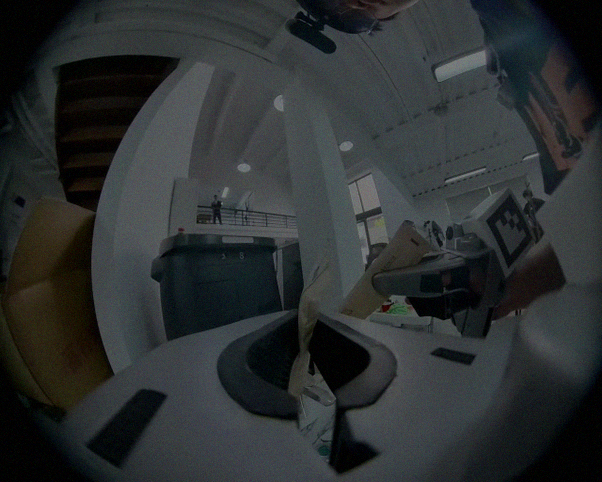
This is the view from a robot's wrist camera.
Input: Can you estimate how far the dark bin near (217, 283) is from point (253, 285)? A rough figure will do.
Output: That's roughly 158 mm.
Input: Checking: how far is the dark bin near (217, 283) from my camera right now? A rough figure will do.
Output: 478 mm from the camera.
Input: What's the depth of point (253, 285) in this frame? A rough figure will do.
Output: That's 591 mm.
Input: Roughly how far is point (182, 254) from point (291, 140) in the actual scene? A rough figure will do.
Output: 882 mm
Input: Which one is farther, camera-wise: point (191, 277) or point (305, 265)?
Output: The more distant is point (305, 265).
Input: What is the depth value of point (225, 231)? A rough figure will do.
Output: It's about 5302 mm away.
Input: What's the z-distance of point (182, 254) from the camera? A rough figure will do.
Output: Depth: 414 mm.
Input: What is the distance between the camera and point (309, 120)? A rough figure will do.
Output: Approximately 677 mm.
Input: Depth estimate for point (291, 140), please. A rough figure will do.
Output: That's 816 mm.
